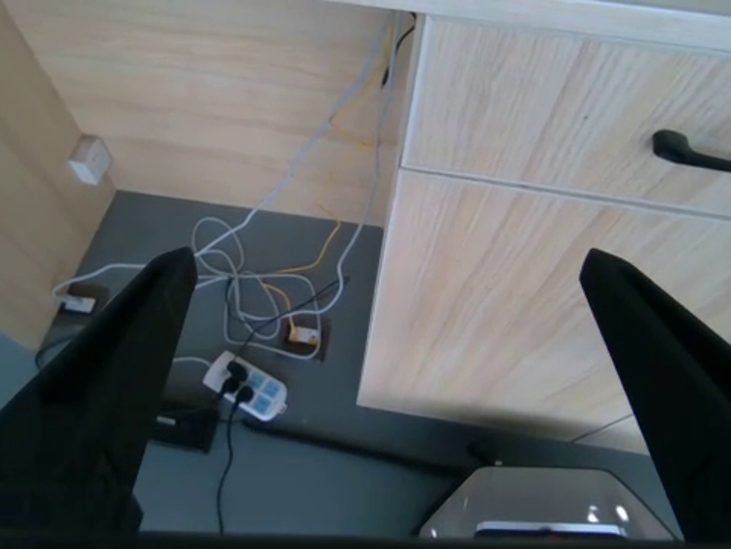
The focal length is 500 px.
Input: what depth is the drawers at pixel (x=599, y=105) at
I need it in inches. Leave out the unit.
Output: 12.6
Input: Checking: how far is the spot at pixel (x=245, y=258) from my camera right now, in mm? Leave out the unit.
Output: 1152
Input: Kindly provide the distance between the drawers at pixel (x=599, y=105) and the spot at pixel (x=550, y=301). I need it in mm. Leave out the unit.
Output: 259
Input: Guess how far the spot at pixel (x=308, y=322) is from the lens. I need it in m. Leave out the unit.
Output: 1.094
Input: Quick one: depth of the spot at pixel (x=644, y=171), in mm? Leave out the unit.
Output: 364
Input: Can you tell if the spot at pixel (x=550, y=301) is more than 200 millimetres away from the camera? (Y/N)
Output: Y
